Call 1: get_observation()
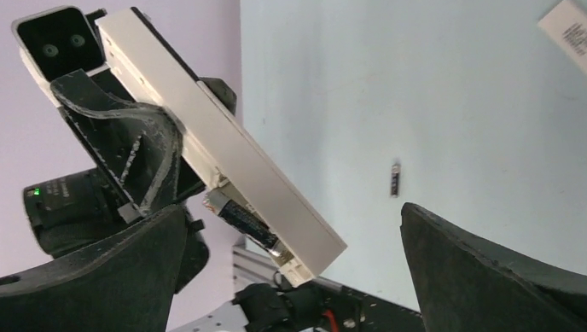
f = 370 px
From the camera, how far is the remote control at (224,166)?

15.5 cm.

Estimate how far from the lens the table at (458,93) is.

41.0 cm.

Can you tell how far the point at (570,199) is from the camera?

32.6 cm.

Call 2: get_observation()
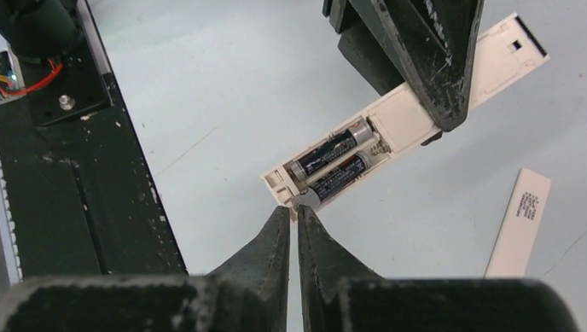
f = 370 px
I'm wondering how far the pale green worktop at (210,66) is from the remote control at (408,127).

27.3 cm.

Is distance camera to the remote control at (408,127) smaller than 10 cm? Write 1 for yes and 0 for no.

0

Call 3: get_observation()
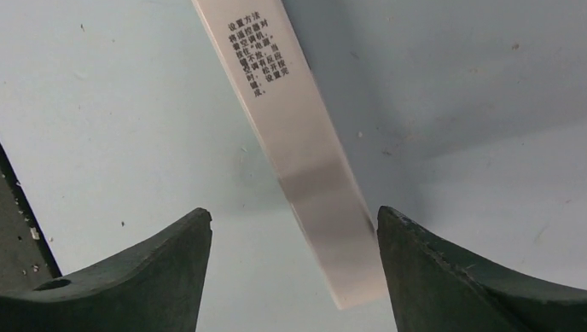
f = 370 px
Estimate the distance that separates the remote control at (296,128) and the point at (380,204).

6.2 cm.

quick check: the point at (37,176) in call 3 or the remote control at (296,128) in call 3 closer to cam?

The remote control at (296,128) in call 3.

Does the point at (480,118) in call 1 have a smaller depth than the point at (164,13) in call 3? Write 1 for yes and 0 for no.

0

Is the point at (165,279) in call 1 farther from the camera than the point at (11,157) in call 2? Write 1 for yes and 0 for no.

0

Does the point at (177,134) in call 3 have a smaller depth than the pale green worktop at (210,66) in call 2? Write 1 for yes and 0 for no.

1

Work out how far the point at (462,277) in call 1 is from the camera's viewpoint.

9.6 cm.

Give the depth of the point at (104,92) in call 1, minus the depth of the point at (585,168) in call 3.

5.6 cm.

